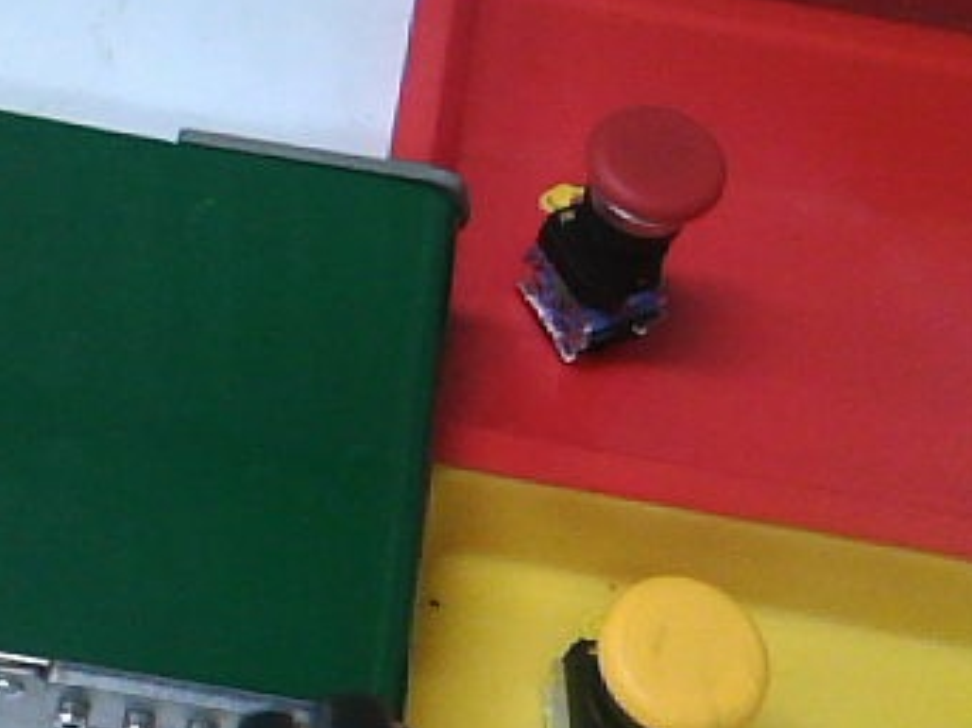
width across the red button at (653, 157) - 0.04 meters
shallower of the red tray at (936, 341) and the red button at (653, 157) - the red button
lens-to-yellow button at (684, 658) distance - 0.31 meters
